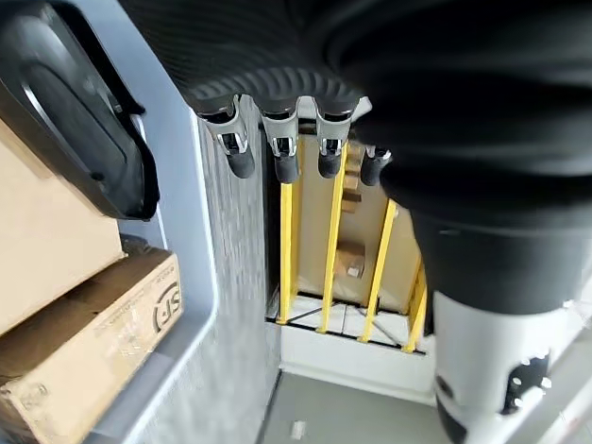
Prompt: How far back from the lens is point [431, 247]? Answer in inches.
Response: 2.7 inches

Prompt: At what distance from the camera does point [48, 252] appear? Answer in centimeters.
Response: 27.1 centimeters

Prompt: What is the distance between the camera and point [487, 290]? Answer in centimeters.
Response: 6.2 centimeters

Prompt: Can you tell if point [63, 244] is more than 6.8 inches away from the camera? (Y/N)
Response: Y

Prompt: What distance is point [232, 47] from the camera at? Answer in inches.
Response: 3.0 inches

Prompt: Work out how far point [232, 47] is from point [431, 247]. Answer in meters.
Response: 0.069 meters

